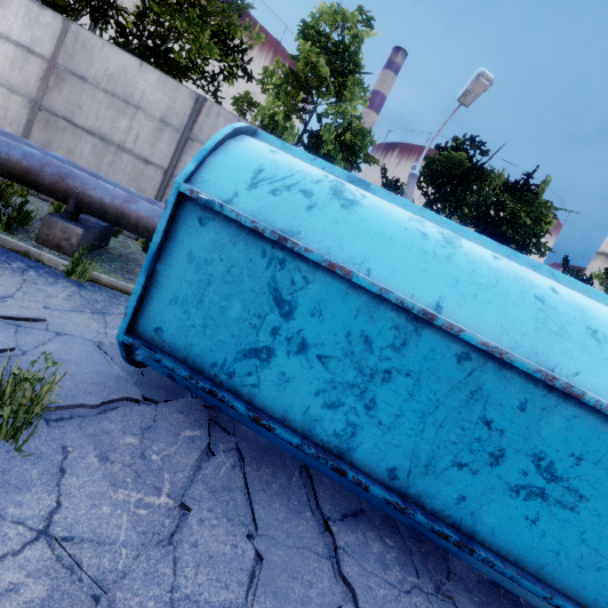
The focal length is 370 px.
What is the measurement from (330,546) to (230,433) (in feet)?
4.36

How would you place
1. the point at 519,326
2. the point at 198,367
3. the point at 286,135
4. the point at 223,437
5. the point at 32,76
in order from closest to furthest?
1. the point at 519,326
2. the point at 198,367
3. the point at 223,437
4. the point at 32,76
5. the point at 286,135

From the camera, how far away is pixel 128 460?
112 inches

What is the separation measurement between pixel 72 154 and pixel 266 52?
72295mm

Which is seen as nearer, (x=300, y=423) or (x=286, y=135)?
(x=300, y=423)

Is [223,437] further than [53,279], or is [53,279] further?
[53,279]

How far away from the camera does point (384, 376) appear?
104 inches

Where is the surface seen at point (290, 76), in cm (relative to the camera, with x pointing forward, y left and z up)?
(1343, 47, 865)

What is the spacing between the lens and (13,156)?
5556 millimetres

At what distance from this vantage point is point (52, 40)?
7655mm

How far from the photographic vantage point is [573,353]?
2.38 m

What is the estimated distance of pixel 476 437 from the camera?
2535 millimetres

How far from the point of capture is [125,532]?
2366 mm

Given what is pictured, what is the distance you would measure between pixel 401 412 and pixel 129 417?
7.38 ft

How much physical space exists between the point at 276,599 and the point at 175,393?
2.09 metres

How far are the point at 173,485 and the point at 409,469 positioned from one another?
1724mm

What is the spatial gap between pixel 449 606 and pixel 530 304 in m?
2.46

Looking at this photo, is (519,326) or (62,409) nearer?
(519,326)

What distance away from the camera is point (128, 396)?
11.2 feet

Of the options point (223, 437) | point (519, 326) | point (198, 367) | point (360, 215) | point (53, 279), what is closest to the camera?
point (519, 326)

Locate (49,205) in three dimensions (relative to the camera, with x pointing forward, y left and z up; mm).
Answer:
(7711, 5198, 2052)

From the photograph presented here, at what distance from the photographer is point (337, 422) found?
2.80 meters

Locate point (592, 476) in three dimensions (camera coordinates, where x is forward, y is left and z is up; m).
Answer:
(2.36, -1.90, -1.12)
